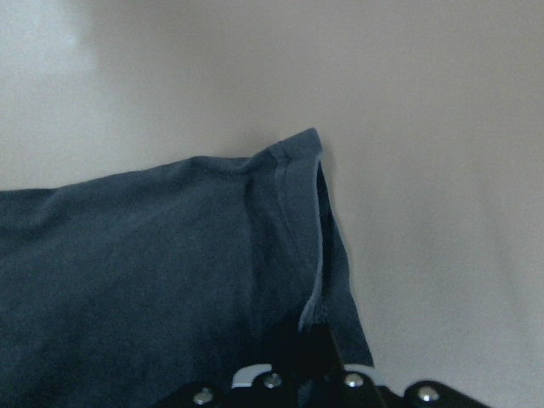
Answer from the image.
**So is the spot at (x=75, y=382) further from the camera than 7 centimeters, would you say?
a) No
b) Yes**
b) Yes

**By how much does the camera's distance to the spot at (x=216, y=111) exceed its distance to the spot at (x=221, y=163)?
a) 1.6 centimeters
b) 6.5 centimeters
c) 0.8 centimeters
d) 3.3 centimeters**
d) 3.3 centimeters

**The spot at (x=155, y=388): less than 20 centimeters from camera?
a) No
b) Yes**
b) Yes

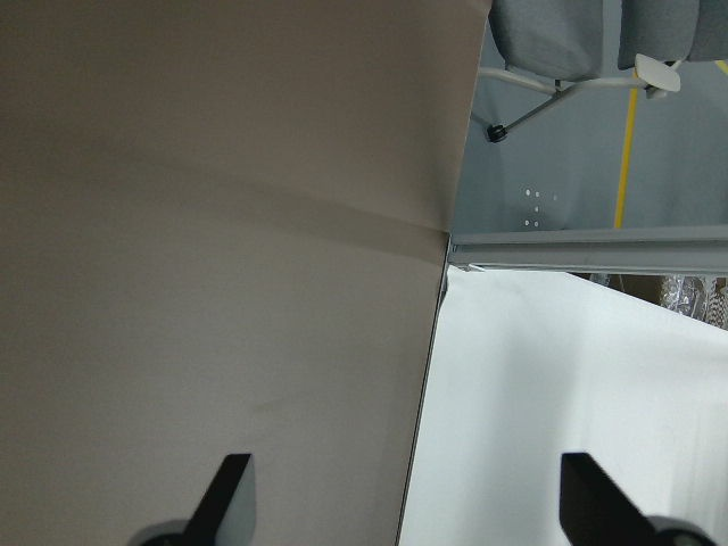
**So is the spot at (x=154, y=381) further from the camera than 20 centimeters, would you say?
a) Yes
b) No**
a) Yes

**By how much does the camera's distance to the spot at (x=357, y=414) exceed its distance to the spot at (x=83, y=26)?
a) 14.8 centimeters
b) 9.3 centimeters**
a) 14.8 centimeters

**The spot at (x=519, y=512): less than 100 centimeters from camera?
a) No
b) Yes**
b) Yes

